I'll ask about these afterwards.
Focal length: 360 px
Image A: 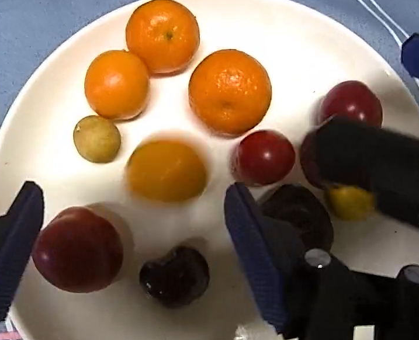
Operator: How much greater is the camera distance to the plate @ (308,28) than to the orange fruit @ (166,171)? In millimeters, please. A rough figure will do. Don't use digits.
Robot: forty-nine millimetres
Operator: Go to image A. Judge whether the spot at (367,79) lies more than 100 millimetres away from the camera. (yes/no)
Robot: yes
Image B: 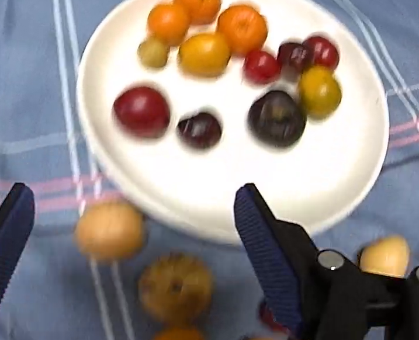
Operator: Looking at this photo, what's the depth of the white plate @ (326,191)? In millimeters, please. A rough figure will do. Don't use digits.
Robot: two hundred sixty-two millimetres
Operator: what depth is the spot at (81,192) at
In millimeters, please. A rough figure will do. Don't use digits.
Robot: two hundred forty-five millimetres
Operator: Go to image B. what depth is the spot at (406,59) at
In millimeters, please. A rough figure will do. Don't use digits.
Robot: three hundred thirty-eight millimetres
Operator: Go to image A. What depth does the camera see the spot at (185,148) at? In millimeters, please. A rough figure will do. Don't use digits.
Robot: one hundred seventy-five millimetres
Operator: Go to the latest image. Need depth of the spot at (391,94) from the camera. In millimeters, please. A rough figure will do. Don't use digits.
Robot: three hundred nineteen millimetres
